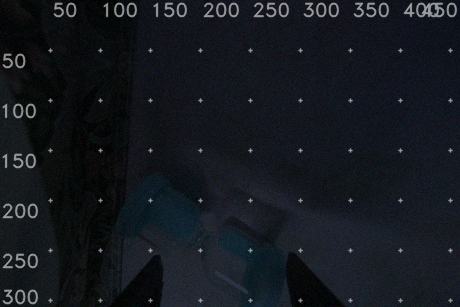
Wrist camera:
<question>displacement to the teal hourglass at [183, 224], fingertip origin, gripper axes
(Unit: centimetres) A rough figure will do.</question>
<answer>Go 2 centimeters to the left, 0 centimeters up and 2 centimeters forward.</answer>
